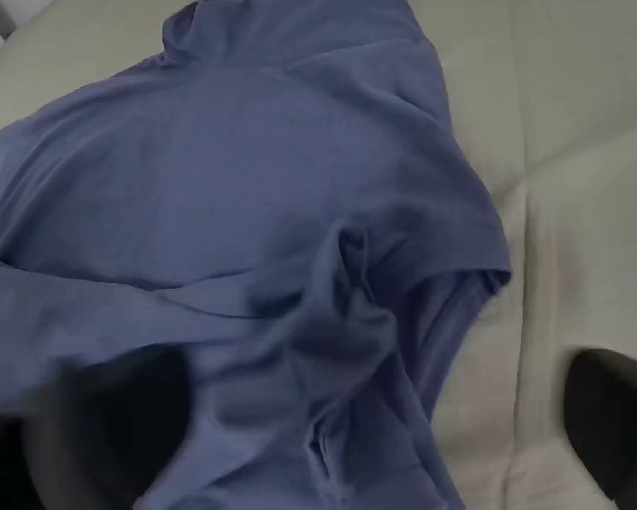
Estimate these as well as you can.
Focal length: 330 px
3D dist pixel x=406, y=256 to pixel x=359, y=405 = 7.1 centimetres
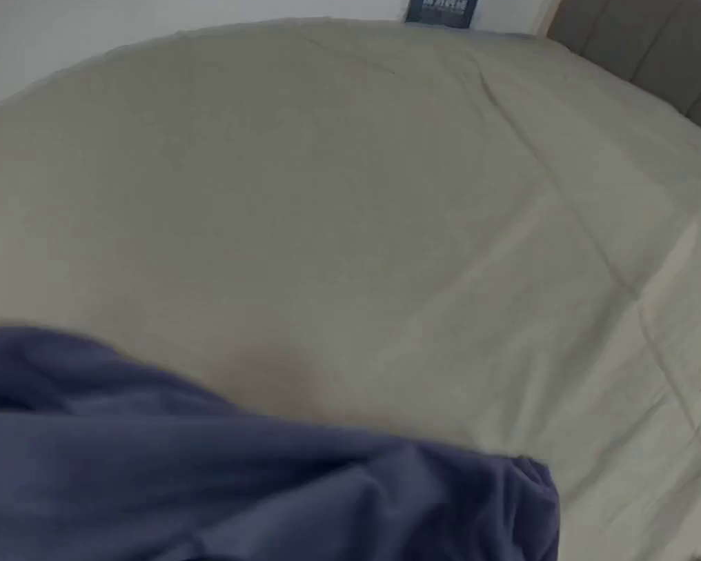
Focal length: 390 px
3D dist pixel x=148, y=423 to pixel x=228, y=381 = 4.2 centimetres
